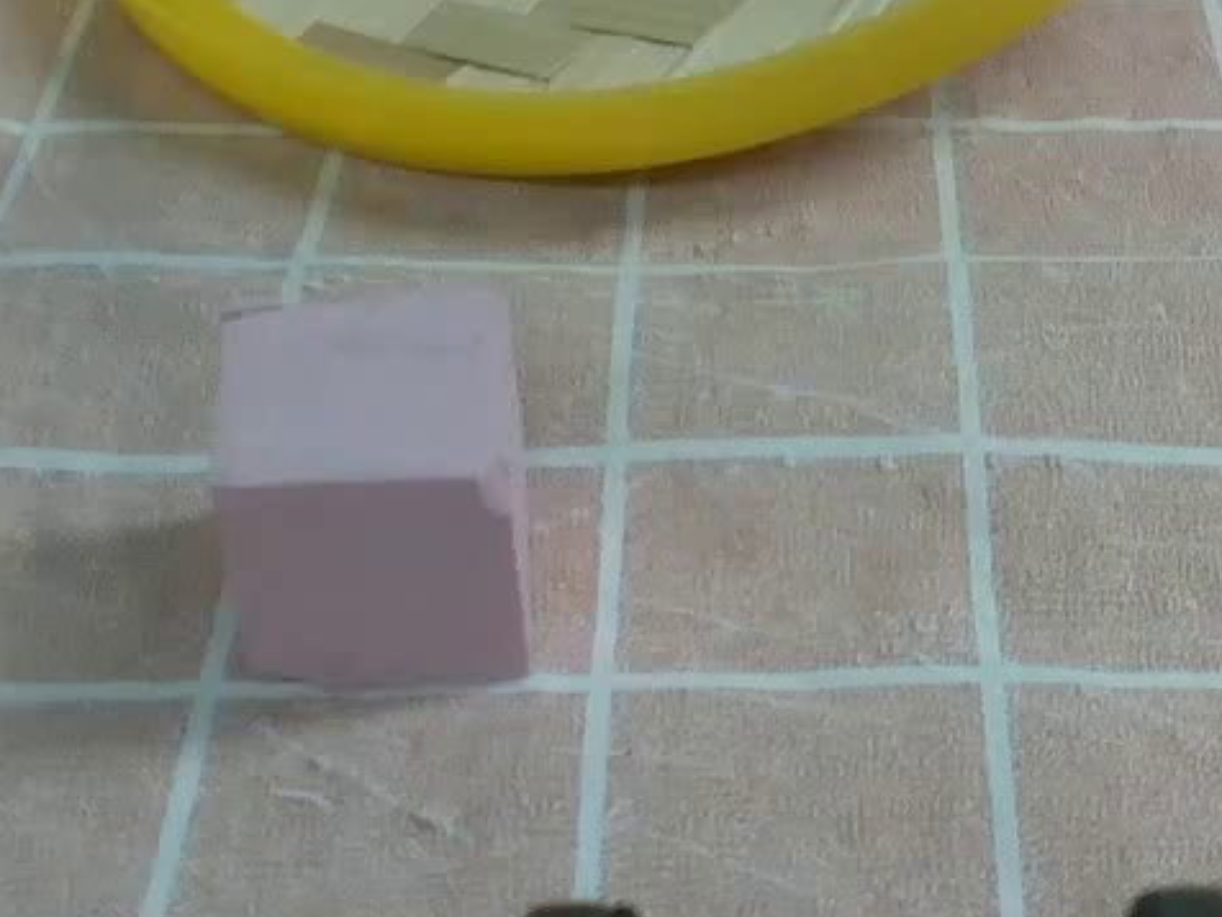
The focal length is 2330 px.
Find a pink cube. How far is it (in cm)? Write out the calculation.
Pixel: (368, 484)
Edge pixels: (362, 296), (375, 686)
Size in pixels = sqrt((375 - 362)^2 + (686 - 296)^2) = 390 px
Actual size ≈ 4.8 cm
Distance = focal length * actual size / size in pixels = 2330 * 4.8 / 390 = 28.7 cm
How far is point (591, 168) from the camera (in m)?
0.362
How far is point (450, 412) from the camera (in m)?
0.273
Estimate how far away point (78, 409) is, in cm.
32.9
